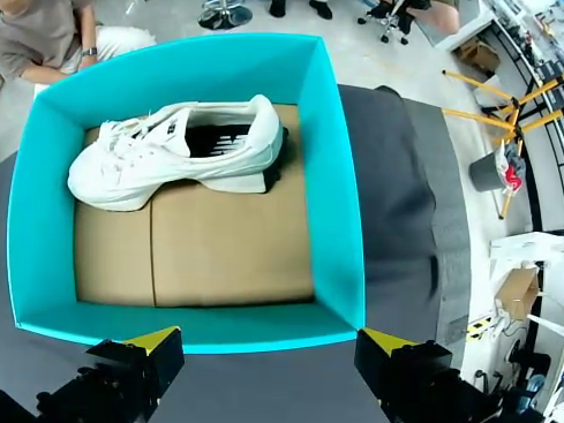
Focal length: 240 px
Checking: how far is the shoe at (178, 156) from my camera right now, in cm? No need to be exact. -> roughly 21 cm
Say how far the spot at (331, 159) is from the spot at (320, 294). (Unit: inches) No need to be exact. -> roughly 6 in
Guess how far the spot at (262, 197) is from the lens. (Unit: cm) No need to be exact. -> roughly 31 cm
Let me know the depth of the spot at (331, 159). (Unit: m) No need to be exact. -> roughly 0.22 m
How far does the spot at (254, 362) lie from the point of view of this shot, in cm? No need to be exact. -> roughly 28 cm
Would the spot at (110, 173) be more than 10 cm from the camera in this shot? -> yes
